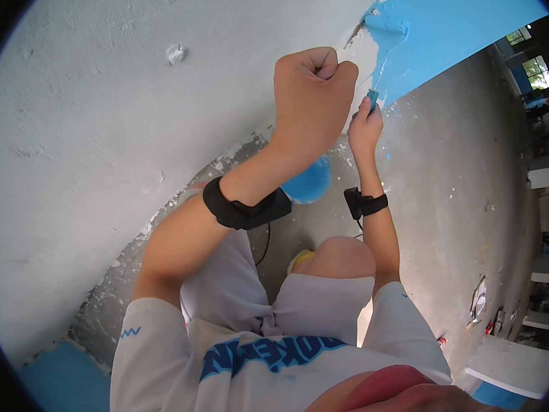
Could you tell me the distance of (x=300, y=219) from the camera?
0.729 m

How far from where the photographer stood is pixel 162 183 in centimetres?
43.6

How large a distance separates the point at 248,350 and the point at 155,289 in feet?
0.492

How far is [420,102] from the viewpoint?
90.8 cm

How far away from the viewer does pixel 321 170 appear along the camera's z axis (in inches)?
24.06

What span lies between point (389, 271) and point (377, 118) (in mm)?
310

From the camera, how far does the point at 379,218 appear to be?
0.380 metres

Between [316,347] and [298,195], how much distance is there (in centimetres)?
41.9

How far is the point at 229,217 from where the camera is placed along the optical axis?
0.204 meters

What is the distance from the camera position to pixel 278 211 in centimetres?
24.5

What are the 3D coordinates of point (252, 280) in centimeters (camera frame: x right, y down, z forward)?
(-3.8, 12.4, 33.6)

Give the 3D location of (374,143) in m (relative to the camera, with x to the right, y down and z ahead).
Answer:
(0.191, -0.121, 0.361)

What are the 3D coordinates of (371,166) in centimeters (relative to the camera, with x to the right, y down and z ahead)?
(18.7, -7.7, 37.1)

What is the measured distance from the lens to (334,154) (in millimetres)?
756

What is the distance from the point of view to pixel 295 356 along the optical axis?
0.828 feet
